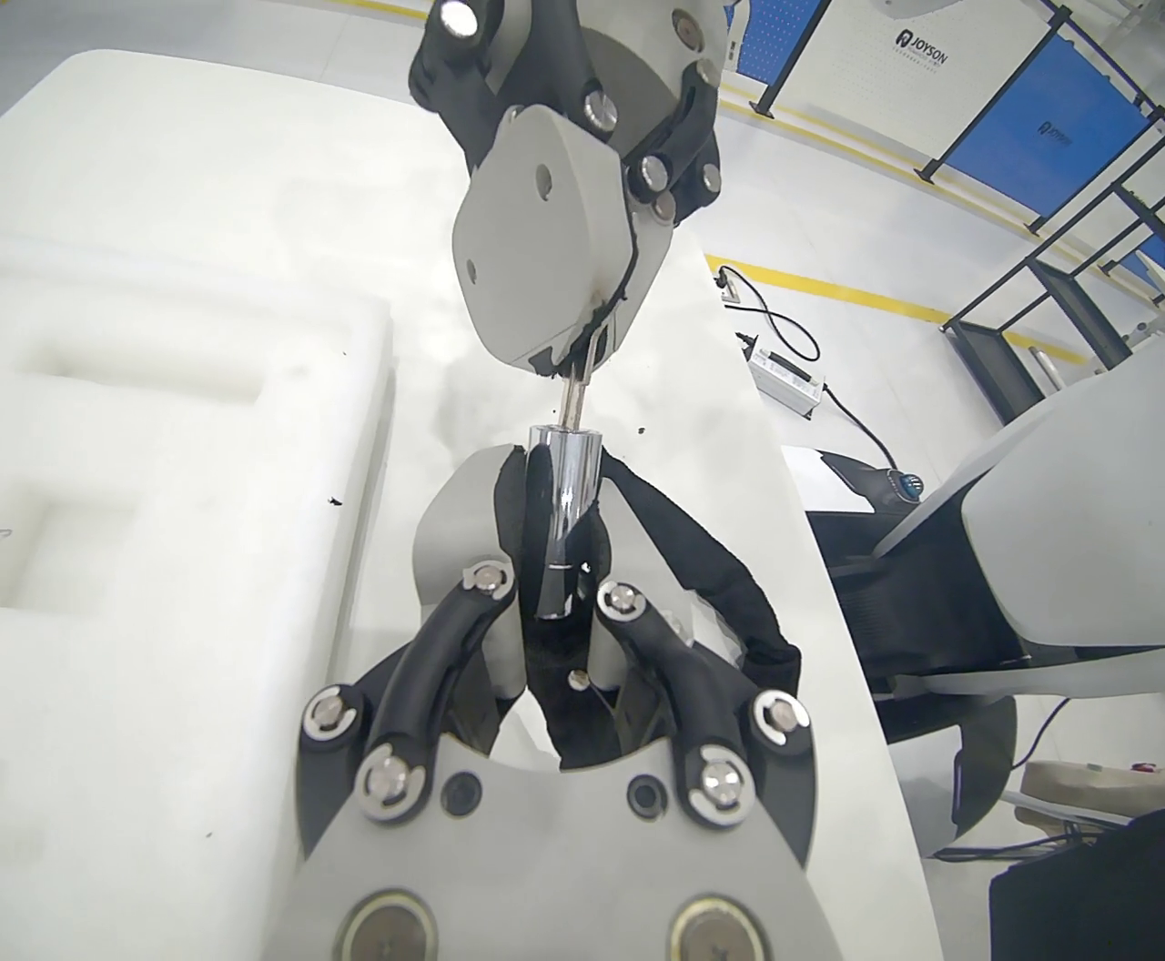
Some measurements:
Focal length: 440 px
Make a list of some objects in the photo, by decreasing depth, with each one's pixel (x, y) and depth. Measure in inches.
1. white partition panel: [916, 82], 92.9 in
2. blue partition panel: [774, 28], 87.8 in
3. white power adapter: [782, 380], 49.0 in
4. black fabric strap: [700, 563], 9.6 in
5. white foam tray: [185, 451], 6.8 in

